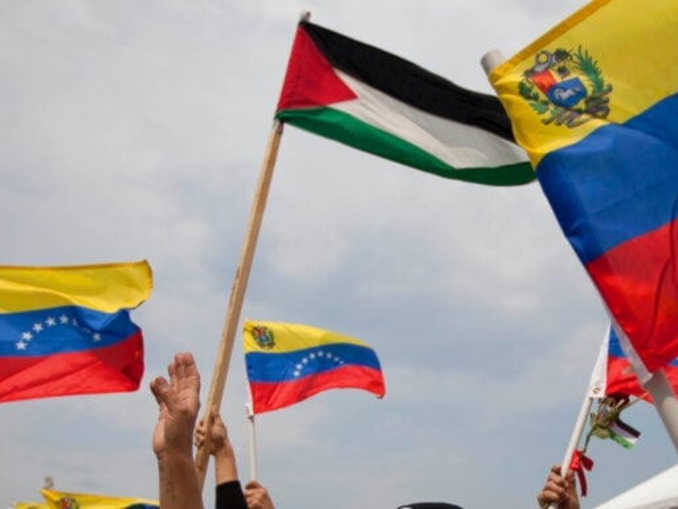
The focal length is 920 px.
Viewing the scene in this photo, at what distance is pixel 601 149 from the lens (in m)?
4.25

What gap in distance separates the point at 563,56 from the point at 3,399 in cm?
633

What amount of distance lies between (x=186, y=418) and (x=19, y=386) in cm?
658

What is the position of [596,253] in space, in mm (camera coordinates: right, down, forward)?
(1127, -3, 4051)

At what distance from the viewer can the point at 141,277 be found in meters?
9.88

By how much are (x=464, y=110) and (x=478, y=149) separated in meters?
0.29

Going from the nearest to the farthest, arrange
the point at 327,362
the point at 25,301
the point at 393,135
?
the point at 393,135 < the point at 25,301 < the point at 327,362

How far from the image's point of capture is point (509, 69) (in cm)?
445

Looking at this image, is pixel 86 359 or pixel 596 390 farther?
pixel 86 359

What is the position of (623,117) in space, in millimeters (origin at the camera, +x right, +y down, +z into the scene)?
(1328, -641, 4330)

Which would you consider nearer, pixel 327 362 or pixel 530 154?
pixel 530 154

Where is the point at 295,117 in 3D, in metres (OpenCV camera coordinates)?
(-0.27, -0.86, 5.77)

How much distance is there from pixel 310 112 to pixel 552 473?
2608 mm

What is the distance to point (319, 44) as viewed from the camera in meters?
6.04

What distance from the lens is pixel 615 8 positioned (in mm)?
4416

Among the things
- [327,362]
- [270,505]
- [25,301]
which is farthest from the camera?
[327,362]

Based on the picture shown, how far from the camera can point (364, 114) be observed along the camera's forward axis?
594cm

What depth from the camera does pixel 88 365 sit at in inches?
361

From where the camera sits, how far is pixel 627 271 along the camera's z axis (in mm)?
4007

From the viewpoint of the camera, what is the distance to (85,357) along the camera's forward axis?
9.15 metres

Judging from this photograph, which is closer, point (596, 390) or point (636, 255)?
point (636, 255)

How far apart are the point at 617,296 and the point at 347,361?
1165 cm

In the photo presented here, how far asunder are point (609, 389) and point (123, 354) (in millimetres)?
5118
